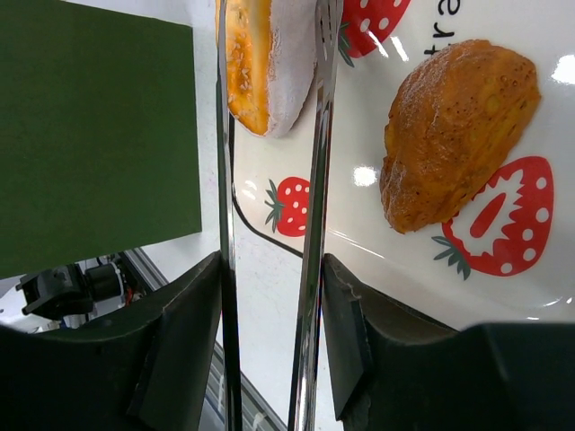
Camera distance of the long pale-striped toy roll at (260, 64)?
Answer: approx. 20.4 cm
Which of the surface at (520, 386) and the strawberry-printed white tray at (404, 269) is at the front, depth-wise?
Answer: the surface at (520, 386)
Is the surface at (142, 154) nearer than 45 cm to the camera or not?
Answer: yes
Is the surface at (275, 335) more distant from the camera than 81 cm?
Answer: no
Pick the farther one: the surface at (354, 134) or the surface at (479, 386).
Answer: the surface at (354, 134)
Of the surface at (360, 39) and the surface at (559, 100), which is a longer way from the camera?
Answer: the surface at (360, 39)
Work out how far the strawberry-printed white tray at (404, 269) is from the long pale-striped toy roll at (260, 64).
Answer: approx. 14.8 cm
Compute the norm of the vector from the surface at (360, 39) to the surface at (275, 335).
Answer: approx. 25.2 cm
